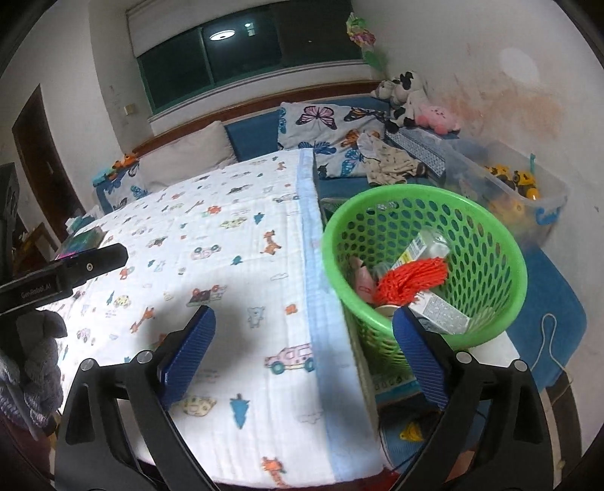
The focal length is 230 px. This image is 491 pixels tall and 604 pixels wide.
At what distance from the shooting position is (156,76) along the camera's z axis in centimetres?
143.2

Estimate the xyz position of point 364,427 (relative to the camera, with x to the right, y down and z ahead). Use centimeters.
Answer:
(4.4, 13.5, 12.7)

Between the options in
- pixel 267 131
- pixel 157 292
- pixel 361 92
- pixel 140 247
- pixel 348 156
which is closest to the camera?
pixel 157 292

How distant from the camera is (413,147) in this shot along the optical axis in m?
0.963

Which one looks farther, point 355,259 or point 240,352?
point 355,259

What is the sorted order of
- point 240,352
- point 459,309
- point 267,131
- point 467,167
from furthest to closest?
point 267,131
point 467,167
point 459,309
point 240,352

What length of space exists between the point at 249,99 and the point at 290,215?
1783 millimetres

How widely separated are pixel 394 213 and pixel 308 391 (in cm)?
29.3

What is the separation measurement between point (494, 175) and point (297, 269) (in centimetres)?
59.1

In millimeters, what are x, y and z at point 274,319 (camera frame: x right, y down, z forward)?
(-29, 75, 220)

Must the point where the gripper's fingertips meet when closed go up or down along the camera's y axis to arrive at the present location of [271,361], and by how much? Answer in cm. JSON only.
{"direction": "down", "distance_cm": 6.8}

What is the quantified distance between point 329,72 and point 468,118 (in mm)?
1299

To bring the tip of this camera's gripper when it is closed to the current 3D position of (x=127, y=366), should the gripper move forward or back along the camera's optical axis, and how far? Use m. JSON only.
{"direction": "back", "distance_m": 0.073}

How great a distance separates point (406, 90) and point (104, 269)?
1.343 meters

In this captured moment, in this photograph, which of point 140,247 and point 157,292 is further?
point 140,247

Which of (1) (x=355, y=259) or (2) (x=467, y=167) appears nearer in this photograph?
(1) (x=355, y=259)

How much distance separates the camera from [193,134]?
1.115 metres

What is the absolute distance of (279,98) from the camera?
1338 millimetres

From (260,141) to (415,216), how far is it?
1101mm

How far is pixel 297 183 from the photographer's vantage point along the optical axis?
436 mm

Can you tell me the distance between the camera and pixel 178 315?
0.243 metres

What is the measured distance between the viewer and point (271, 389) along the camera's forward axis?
0.544ft

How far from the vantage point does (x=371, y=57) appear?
1.235 metres

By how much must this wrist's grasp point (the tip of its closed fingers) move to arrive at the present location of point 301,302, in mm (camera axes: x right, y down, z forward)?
(-3, 23, 101)

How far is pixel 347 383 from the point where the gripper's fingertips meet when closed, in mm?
86

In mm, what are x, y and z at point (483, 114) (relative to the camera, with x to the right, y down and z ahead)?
(740, -530, 629)

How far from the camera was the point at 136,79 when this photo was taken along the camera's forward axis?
1312 mm
